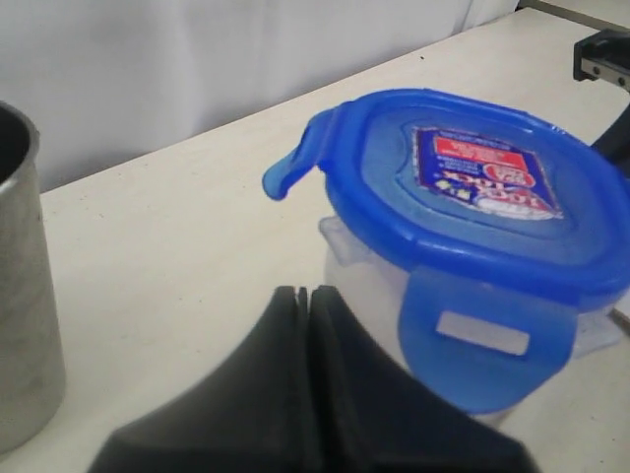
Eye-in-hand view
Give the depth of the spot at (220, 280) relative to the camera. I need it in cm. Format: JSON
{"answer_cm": 32.5}
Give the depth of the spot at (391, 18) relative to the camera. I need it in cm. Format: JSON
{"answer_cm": 62.9}
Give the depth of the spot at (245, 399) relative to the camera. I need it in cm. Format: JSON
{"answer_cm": 6.7}
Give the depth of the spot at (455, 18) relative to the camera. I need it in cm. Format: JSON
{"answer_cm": 75.9}
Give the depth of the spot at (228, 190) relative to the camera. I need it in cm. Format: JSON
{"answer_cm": 40.2}
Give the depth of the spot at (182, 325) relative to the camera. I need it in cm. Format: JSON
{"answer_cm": 29.4}
